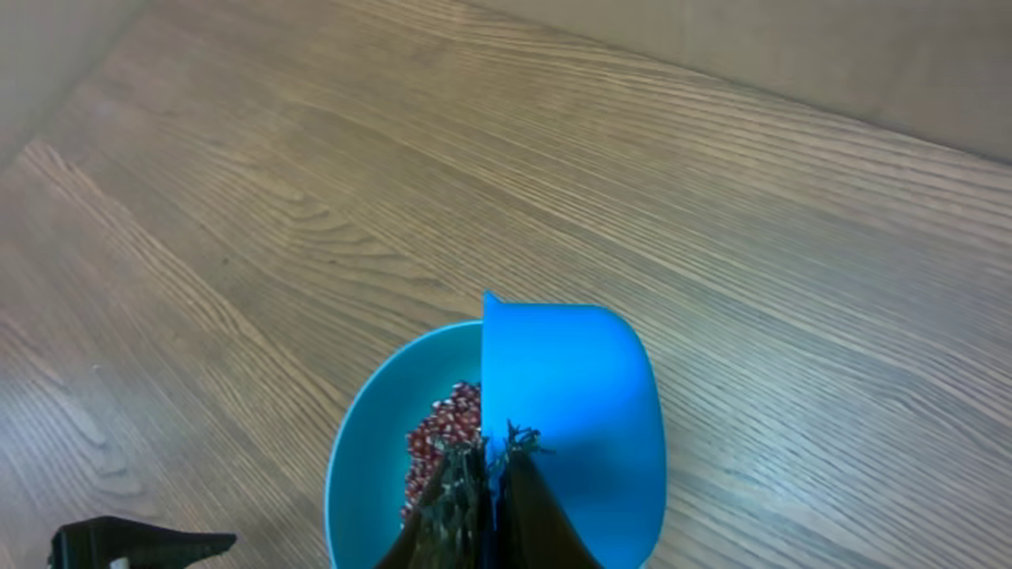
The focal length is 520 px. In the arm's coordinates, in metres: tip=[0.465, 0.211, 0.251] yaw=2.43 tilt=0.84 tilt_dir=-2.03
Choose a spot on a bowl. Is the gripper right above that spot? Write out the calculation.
Bowl: at (437, 362)
Where the gripper would land: (610, 480)
Error right in the picture ≈ -0.090 m
Error up in the picture ≈ 0.064 m
Picture right, in the arm's axes = (cos(yaw), sin(yaw)) = (cos(2.43), sin(2.43)) = (-0.757, 0.653)
Picture up, in the arm's axes = (-sin(yaw), cos(yaw)) = (-0.653, -0.757)
Move = error right * picture right + error up * picture up = -0.090 * (-0.757, 0.653) + 0.064 * (-0.653, -0.757) = (0.026, -0.107) m
Target = tip + move = (0.465, 0.211) + (0.026, -0.107) = (0.491, 0.104) m
Distance to move = sqrt(0.026^2 + (-0.107)^2) = 0.110 m
Lined up (within 0.02 m)? 0.110 >= 0.02, so no
